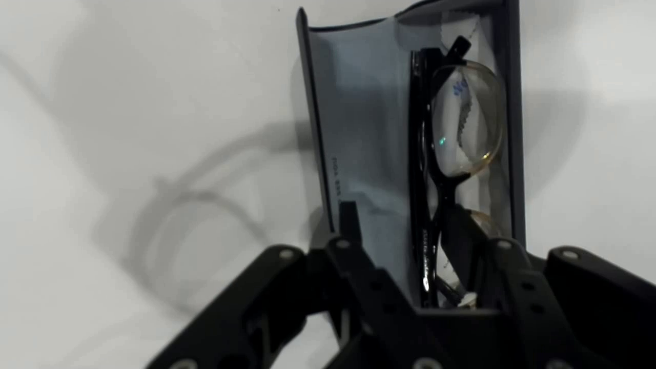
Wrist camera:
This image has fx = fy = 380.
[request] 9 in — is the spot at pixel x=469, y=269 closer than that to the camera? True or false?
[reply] True
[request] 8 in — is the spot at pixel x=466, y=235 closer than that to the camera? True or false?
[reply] True
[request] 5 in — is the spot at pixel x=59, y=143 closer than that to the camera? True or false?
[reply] False
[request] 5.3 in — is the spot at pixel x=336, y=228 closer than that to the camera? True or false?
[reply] False
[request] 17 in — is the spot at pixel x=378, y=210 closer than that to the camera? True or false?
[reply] True
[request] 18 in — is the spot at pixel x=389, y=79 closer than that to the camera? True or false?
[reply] True
